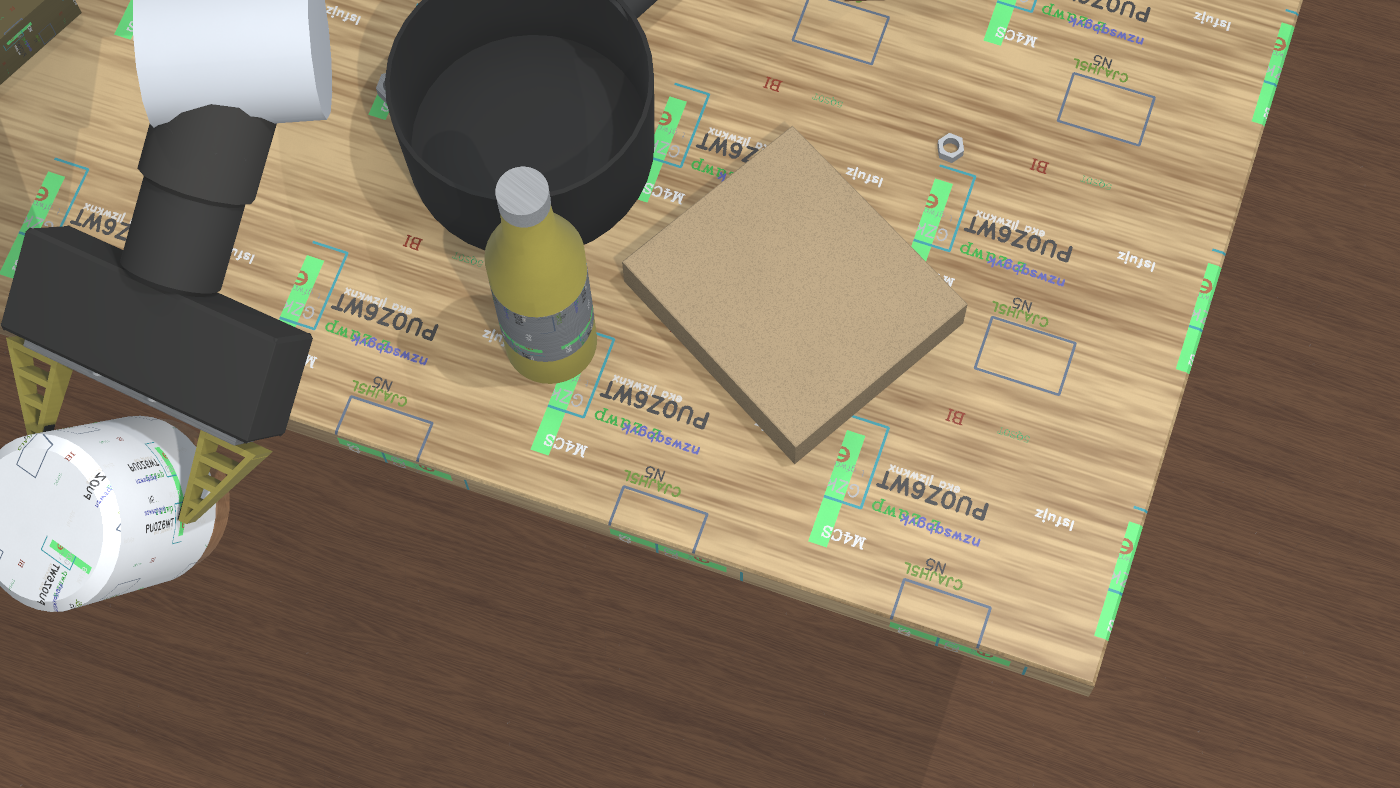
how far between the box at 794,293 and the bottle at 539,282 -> 0.20 m
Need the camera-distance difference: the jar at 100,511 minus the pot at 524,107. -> -0.48 m
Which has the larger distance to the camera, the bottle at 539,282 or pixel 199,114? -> the bottle at 539,282
